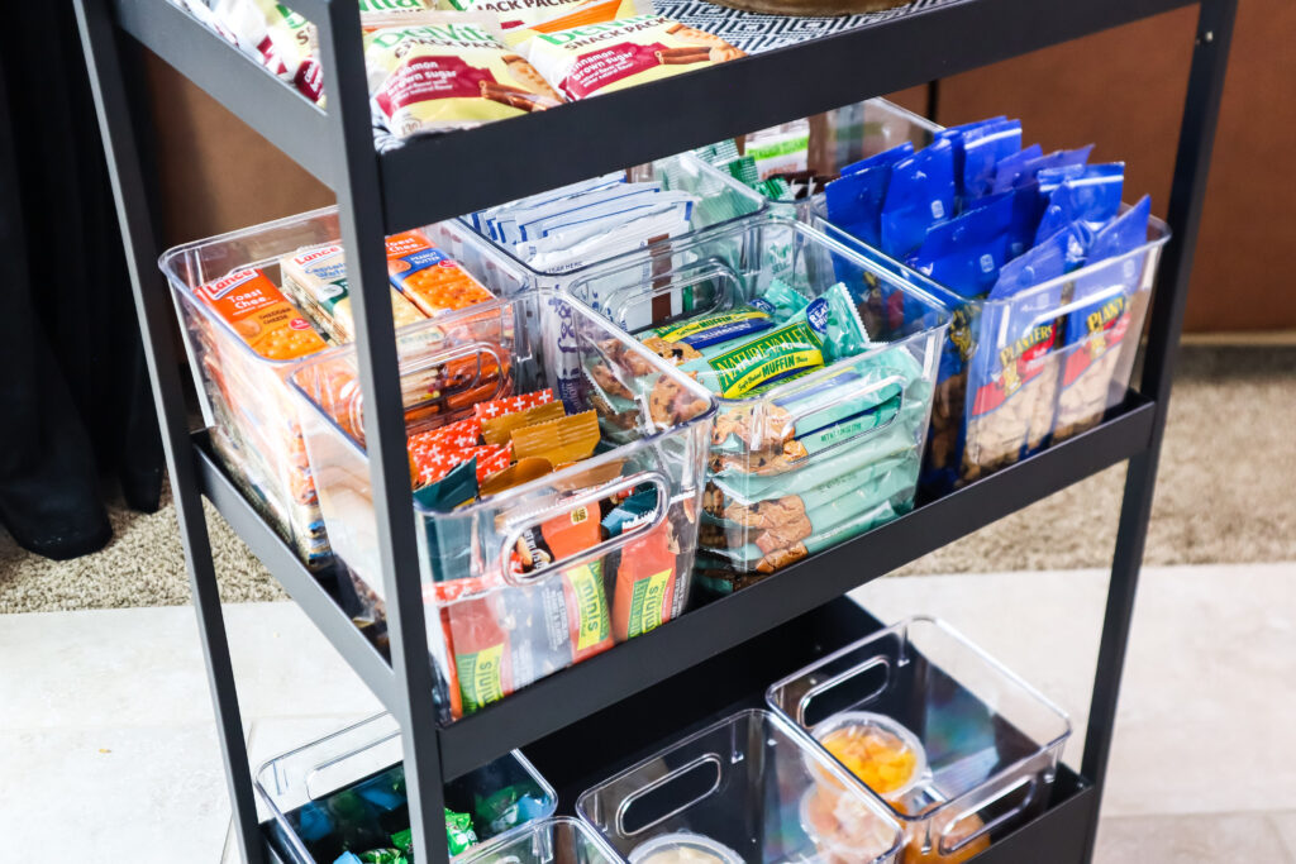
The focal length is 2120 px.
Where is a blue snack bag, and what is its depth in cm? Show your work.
Position in the image: (1104, 323)
Opposite edges: (1073, 434), (1146, 196)
Apparent size = √((1146 − 1073)² + (434 − 196)²) = 249 px
Physical size ≈ 14.5 cm
Distance from the camera = focal length × physical size ÷ apparent size = 2120 × 14.5 ÷ 249 = 123.5 cm
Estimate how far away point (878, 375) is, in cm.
114.1
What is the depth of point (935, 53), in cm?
102.4
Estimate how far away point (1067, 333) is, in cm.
122.3
